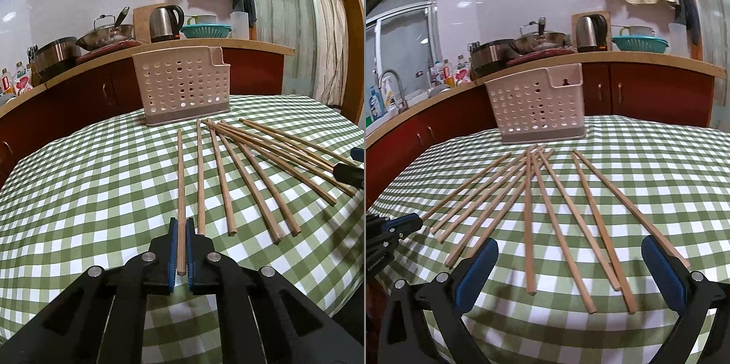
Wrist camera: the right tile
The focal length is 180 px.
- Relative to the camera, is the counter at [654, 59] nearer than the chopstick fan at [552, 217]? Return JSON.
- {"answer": false}
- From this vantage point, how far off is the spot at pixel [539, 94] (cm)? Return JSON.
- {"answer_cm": 29.0}
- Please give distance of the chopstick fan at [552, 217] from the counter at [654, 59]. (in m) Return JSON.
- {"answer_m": 0.555}
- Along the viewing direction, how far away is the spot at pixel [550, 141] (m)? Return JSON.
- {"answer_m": 0.342}
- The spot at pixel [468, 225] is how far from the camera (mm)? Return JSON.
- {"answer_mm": 197}
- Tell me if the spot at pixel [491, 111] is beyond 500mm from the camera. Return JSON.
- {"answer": true}
